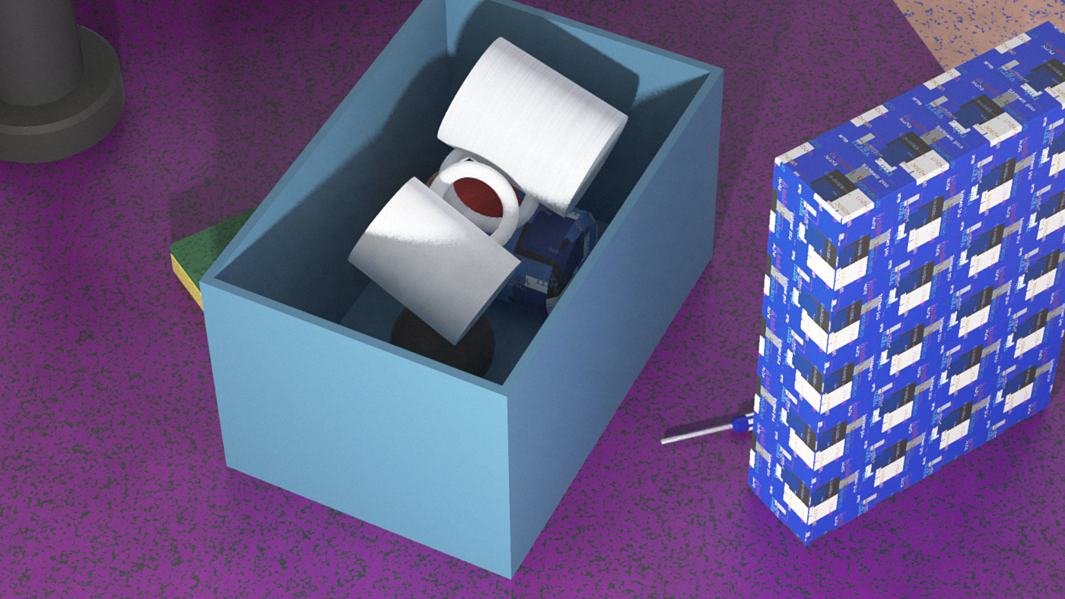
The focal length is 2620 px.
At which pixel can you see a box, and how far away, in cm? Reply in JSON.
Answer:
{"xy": [912, 286], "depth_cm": 147.1}

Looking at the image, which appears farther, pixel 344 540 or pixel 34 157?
pixel 34 157

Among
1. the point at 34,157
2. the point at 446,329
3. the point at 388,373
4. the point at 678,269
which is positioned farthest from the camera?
the point at 34,157

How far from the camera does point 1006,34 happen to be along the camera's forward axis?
331.8 cm

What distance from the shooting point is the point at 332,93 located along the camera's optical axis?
1872mm

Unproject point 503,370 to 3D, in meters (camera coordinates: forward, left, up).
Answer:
(1.689, 0.019, -0.046)

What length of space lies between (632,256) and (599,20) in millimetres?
380

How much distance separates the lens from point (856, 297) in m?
1.44

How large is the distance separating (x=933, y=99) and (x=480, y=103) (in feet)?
0.99

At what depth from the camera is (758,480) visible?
1.61 meters

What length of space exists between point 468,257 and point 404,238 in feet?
0.13

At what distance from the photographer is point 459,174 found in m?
1.62

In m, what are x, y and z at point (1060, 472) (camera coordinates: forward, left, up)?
(1.632, -0.330, -0.108)

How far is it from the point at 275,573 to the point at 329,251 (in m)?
0.21

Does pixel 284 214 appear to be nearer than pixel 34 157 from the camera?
Yes

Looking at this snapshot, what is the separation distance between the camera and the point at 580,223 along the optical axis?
168.2 cm

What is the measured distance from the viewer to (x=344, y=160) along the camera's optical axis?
1.64 metres

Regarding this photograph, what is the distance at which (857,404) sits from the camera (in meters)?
1.52
